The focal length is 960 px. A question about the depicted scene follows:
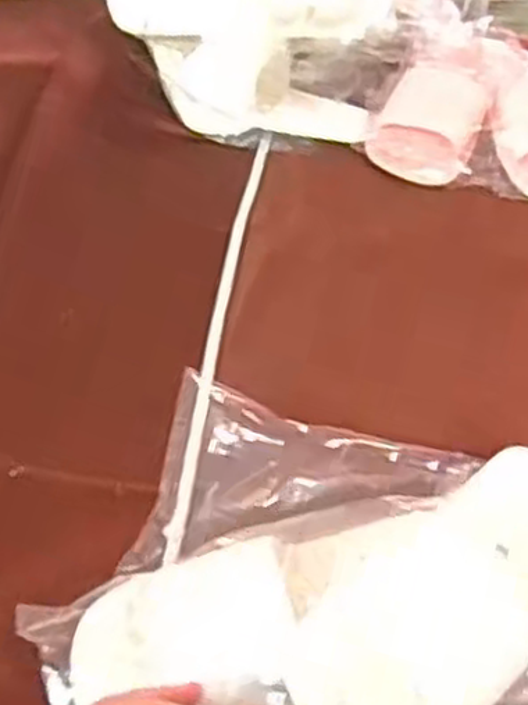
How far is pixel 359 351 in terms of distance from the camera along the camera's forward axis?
762mm

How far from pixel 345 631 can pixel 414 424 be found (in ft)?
0.781

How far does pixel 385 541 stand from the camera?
547 millimetres

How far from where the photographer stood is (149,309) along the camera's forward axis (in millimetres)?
767

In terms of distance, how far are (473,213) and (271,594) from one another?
1.471 feet

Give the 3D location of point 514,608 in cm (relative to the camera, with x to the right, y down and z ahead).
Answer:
(14.1, 14.4, 53.9)

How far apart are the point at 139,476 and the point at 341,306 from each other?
0.226 metres

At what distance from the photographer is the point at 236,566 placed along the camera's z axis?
54.9cm

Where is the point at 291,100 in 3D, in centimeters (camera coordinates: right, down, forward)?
(2.7, -24.9, 94.3)

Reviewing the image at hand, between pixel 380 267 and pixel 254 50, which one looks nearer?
pixel 380 267

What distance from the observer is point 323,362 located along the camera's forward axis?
29.60 inches

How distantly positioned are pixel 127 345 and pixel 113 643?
0.267m

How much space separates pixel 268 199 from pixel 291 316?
143mm

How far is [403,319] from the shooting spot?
0.785m

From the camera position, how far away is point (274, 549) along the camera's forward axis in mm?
552

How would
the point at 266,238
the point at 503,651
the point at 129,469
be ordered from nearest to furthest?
the point at 503,651
the point at 129,469
the point at 266,238

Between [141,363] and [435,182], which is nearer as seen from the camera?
[141,363]

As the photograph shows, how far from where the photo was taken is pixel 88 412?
2.285ft

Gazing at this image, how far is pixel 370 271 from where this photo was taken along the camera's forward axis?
31.97 inches

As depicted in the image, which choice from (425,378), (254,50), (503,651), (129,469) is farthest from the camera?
(254,50)

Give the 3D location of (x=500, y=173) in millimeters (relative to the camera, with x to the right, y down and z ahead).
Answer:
(219, -166, 877)

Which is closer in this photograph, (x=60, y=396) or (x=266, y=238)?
(x=60, y=396)

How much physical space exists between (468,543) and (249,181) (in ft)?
1.461
